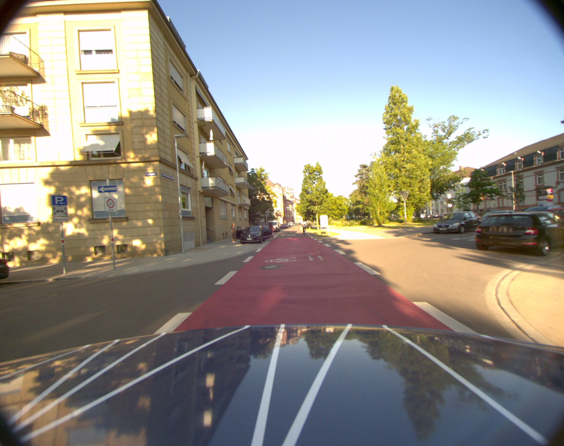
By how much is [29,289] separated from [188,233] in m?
7.63

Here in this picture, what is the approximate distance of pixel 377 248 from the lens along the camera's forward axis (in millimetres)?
9857

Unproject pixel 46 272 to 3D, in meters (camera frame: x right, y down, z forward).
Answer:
(-10.96, 2.19, 9.15)

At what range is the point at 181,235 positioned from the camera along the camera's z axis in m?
13.0

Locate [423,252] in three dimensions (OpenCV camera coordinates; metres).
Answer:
(5.93, 1.14, 8.39)

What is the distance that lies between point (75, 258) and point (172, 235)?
196 inches

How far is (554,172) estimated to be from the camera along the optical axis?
35660mm

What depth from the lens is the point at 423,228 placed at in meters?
19.2

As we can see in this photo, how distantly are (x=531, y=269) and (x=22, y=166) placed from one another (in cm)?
2163

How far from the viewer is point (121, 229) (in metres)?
11.0

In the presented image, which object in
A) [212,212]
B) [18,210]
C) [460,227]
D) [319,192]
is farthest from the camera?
[319,192]

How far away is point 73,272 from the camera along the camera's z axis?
28.6 ft

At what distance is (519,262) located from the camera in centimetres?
615

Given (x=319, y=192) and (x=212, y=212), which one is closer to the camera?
(x=212, y=212)

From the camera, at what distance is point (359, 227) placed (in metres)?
26.4

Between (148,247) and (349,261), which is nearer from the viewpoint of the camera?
(349,261)

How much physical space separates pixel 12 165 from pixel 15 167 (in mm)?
142

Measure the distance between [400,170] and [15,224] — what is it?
36095 mm

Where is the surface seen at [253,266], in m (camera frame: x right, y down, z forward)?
(-1.18, 1.64, 7.96)

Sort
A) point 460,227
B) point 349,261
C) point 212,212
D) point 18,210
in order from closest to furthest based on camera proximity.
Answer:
point 349,261, point 18,210, point 460,227, point 212,212

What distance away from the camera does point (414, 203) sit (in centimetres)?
3049

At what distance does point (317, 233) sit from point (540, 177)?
4977 cm
